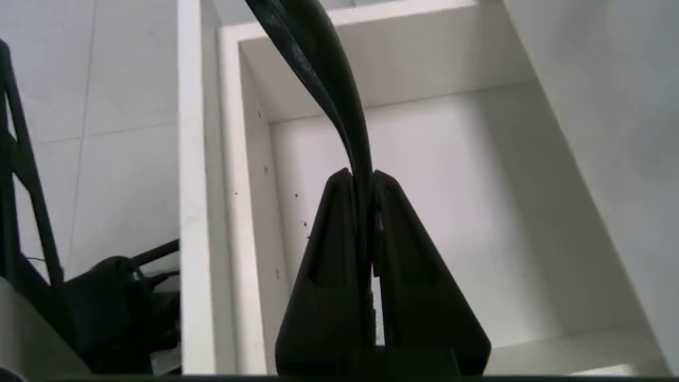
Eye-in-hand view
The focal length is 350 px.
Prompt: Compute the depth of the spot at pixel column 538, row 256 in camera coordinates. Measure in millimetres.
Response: 355 mm

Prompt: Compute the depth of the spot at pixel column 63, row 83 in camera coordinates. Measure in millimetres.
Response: 1014 mm

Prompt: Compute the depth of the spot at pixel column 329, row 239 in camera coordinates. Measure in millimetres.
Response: 91 mm

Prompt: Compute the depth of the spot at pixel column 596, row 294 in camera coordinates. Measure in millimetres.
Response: 339 mm

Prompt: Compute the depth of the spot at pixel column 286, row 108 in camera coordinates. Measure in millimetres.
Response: 406 mm

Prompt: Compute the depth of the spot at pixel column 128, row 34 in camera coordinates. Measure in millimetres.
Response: 1041 mm

